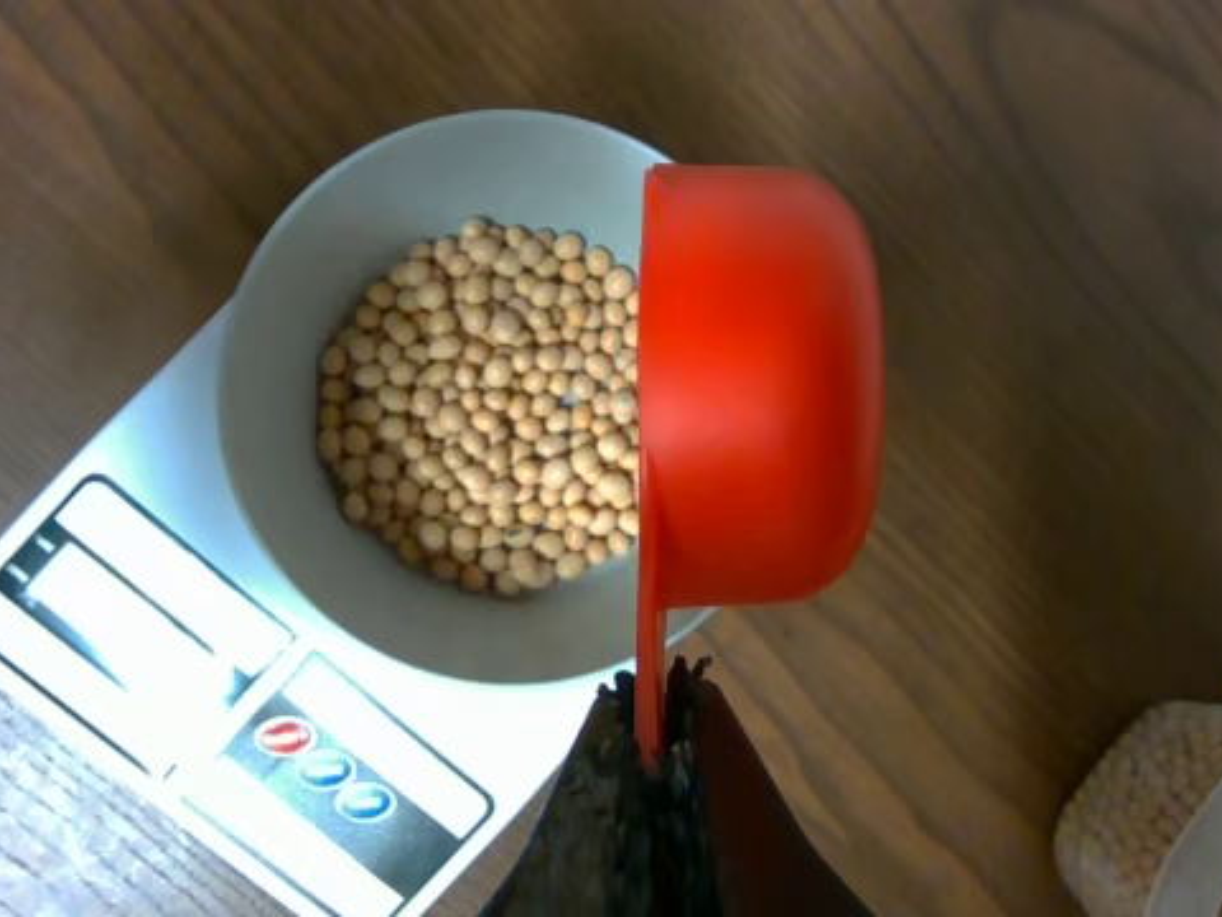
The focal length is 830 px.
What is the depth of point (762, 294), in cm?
8.8
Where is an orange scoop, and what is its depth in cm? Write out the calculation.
Position in the image: (762, 332)
Endpoints: (642, 463), (877, 463)
Size in the image = 877 - 642 = 235 px
True size ≈ 2.6 cm
Distance from the camera = focal length * true size / size in the image = 830 * 2.6 / 235 = 9.2 cm
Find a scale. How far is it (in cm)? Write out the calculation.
Position in the image: (344, 765)
Endpoints: (72, 462), (481, 849)
Size in the image = sqrt((481 - 72)^2 + (849 - 462)^2) = 563 px
True size ≈ 15.1 cm
Distance from the camera = focal length * true size / size in the image = 830 * 15.1 / 563 = 22.3 cm
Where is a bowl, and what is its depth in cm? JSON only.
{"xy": [520, 166], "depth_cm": 18.3}
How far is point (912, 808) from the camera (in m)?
0.281
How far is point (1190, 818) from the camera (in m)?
0.237
